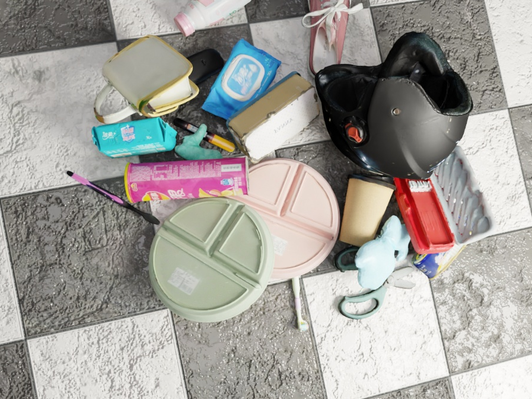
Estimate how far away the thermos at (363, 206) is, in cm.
102.0
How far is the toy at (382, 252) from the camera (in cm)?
99.6
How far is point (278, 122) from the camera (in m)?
0.963
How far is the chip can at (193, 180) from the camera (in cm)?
96.0
